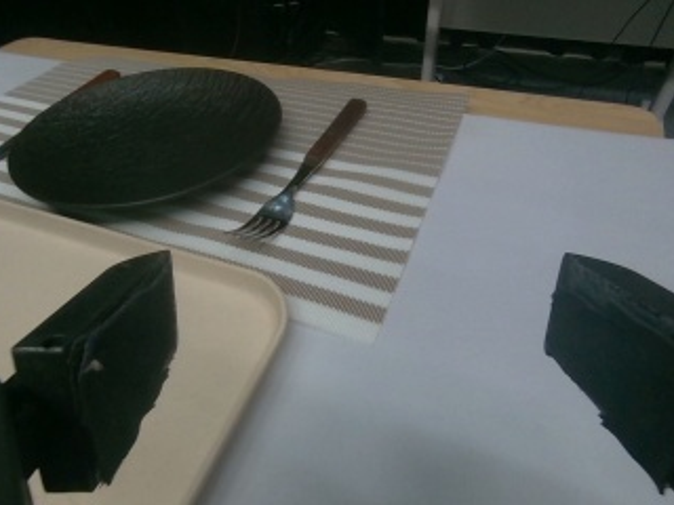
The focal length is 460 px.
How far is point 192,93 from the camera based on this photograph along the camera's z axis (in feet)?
1.333

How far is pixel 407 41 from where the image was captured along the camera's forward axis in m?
2.034

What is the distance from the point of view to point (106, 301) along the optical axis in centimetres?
7.0

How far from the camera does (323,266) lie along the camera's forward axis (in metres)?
0.270

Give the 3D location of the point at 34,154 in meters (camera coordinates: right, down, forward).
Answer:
(-0.230, -0.074, 0.334)

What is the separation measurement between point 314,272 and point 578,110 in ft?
1.078

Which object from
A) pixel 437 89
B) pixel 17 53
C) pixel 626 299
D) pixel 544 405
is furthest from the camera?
pixel 17 53

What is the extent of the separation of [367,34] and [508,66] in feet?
1.981

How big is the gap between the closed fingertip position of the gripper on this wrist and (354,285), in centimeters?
14.7

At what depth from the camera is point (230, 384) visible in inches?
8.42

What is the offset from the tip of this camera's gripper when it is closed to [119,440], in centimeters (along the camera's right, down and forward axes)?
(-3.7, 2.1, -4.3)

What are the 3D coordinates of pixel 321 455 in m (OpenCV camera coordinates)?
(-0.007, 0.086, 0.193)

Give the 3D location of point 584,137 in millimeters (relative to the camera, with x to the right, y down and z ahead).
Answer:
(192, -90, 365)

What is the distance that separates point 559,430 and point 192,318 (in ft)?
0.598

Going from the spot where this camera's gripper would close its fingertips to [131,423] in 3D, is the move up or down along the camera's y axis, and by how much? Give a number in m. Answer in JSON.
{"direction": "down", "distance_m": 0.020}

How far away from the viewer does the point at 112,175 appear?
32.5 centimetres

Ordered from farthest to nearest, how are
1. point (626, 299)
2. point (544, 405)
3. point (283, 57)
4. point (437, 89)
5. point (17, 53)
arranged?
point (283, 57)
point (17, 53)
point (437, 89)
point (544, 405)
point (626, 299)

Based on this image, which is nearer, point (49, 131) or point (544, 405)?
point (544, 405)

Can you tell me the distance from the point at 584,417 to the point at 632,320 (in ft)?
0.511

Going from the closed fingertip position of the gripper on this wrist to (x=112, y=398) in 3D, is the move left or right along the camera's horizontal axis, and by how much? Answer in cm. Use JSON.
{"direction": "left", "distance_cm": 3.8}

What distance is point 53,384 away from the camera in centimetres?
5.9

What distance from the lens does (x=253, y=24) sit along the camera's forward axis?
60.55 inches

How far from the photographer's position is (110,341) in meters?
0.067

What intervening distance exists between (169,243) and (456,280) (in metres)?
0.177

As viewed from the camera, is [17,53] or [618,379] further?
[17,53]

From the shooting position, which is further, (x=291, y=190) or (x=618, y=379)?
(x=291, y=190)

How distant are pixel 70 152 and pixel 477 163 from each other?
312mm
